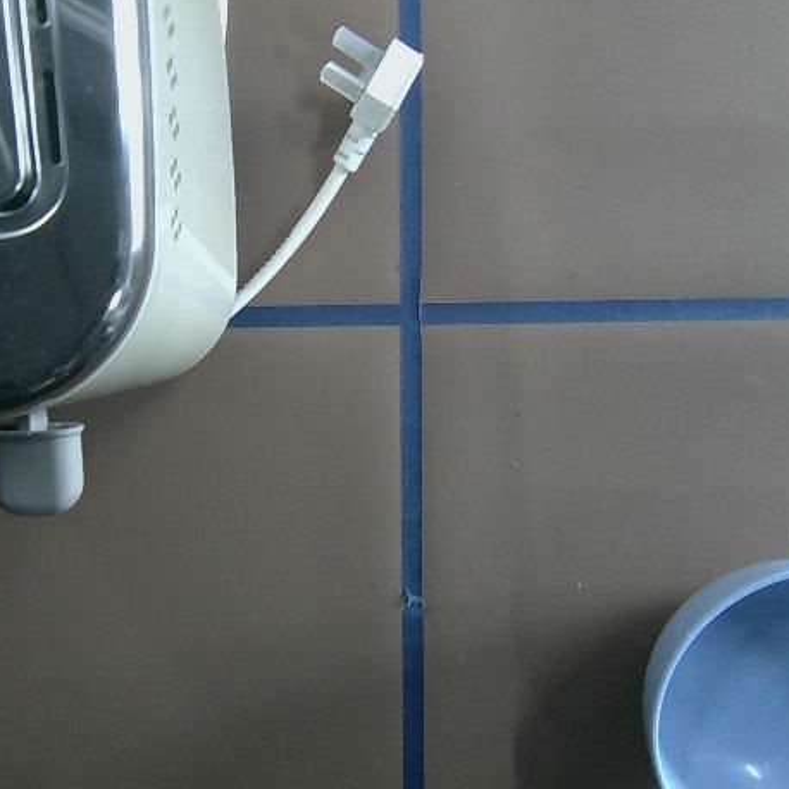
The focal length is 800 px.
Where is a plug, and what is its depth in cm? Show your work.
Position in the image: (376, 92)
Edges: (320, 79), (393, 115)
Apparent size = √((393 - 320)² + (115 - 79)²) = 81 px
Real size ≈ 3.5 cm
Distance = focal length × real size / apparent size = 800 × 3.5 / 81 = 34.6 cm
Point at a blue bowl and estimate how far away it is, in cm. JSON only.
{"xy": [755, 702], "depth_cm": 37.2}
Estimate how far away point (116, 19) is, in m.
0.179
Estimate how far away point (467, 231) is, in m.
0.361
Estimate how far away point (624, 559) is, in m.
0.369
